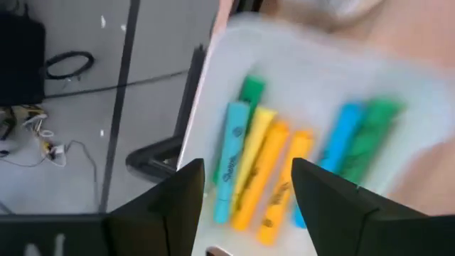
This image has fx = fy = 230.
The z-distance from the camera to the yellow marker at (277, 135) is 0.199 meters.
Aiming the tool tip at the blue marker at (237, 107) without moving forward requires 0.004 meters to the left and 0.008 meters up.
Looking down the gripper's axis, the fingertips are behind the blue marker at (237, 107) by 0.087 meters.
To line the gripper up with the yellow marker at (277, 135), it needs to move 0.031 meters to the right.
